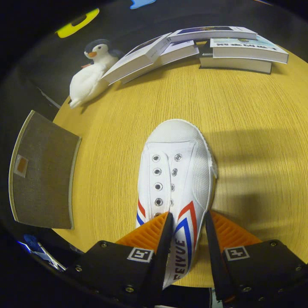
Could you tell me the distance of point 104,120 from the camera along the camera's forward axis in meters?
0.33

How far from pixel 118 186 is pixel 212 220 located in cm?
17.3

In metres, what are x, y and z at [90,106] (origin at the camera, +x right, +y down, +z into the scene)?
(-0.228, -0.182, 0.420)

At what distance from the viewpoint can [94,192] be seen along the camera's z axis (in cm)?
26.2

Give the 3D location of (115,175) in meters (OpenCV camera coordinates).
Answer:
(-0.073, 0.044, 0.248)

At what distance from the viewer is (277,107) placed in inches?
5.89

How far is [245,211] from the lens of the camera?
5.14 inches

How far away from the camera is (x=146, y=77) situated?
1.081 feet

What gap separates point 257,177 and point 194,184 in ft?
0.29

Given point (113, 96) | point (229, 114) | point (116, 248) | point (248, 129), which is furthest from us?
point (113, 96)

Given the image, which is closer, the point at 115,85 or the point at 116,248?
the point at 116,248

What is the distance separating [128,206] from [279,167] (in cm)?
23.4

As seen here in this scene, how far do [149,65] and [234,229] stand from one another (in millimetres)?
353

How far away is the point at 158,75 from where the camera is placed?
12.19 inches

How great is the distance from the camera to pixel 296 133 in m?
0.12

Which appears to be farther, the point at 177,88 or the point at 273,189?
the point at 177,88

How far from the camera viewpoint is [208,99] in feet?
0.70

